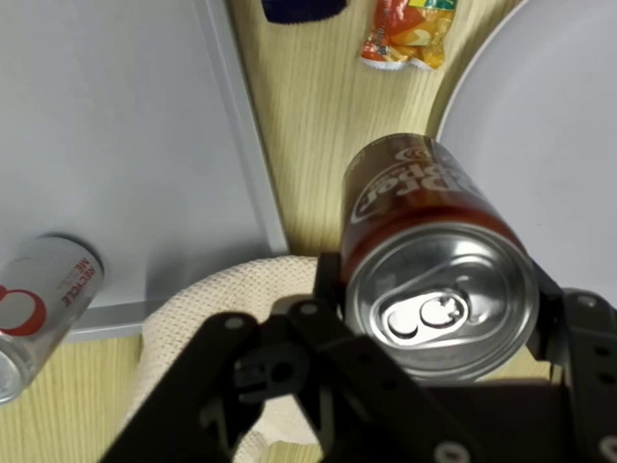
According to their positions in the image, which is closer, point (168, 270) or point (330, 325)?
point (330, 325)

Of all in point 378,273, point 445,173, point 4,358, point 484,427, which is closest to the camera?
point 484,427

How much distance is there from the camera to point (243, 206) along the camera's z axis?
32.6cm

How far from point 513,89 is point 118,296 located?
0.317 m

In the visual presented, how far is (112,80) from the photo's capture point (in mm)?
287

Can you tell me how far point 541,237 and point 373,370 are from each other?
0.929ft

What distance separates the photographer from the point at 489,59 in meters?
0.261

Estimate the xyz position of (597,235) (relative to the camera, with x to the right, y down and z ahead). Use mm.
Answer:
(205, 3, 322)

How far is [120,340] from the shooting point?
400 mm

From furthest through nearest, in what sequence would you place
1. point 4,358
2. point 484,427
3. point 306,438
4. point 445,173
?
point 306,438
point 4,358
point 445,173
point 484,427

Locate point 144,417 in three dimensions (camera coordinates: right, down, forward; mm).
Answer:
(-29, 33, 86)

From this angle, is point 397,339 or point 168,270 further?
point 168,270

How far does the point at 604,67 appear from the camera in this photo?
0.873 ft

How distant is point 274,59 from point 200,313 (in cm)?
16.8

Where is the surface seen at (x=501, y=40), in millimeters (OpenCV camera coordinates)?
(107, -106, 254)

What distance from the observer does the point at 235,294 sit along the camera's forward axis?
319mm

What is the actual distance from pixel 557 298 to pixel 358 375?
0.227ft

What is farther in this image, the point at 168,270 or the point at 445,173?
the point at 168,270

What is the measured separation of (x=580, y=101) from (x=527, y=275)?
0.671ft

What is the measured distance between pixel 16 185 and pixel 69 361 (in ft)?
0.546

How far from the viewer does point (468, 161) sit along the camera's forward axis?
0.297 m

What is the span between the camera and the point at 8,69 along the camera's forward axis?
0.288m

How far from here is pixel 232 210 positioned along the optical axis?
32.8 cm
